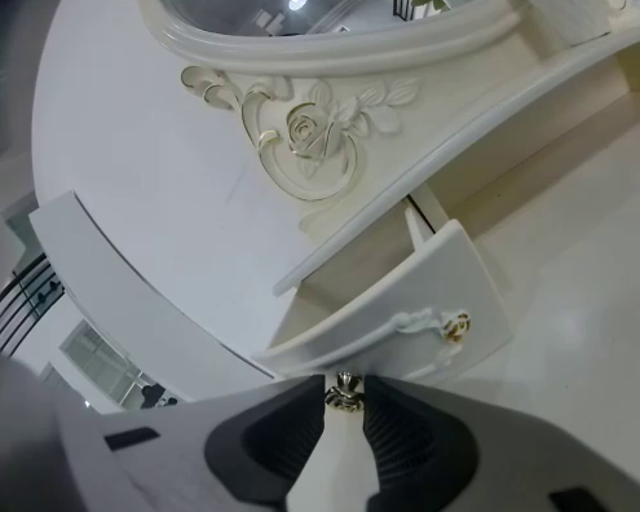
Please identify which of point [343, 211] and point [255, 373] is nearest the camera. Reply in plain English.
Point [343, 211] is nearer the lens.
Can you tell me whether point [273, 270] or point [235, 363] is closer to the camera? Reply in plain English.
Point [273, 270] is in front.
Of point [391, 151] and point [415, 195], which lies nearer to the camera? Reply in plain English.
Point [415, 195] is closer to the camera.
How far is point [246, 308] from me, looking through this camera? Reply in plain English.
Around 0.523 m.
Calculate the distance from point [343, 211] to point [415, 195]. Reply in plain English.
Close to 0.135 m.
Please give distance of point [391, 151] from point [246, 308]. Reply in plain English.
Roughly 0.504 m in a straight line.
